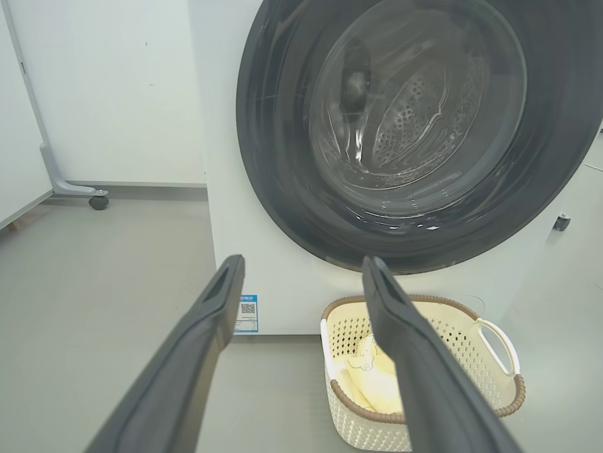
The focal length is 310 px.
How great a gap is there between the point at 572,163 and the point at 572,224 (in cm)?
102.9

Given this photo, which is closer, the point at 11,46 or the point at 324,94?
the point at 324,94

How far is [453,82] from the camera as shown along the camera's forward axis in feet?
1.409

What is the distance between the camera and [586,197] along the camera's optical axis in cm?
140.9

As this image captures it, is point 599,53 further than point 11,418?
No

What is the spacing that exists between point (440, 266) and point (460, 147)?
0.634 ft

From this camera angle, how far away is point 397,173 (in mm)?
510

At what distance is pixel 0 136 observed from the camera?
0.840 m

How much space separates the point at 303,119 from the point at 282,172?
0.077 metres

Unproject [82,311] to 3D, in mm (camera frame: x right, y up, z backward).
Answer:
(-499, -193, -698)

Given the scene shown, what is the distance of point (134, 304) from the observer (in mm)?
724

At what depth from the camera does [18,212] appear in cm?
91.6

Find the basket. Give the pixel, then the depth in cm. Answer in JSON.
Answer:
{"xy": [500, 390], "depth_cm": 46.8}

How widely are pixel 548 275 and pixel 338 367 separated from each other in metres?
0.738

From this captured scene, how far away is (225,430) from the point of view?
1.647ft

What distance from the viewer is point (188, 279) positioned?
2.623 feet

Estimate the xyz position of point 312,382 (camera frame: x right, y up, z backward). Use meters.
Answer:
(0.021, -0.288, -0.577)

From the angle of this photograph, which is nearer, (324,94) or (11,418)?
(324,94)
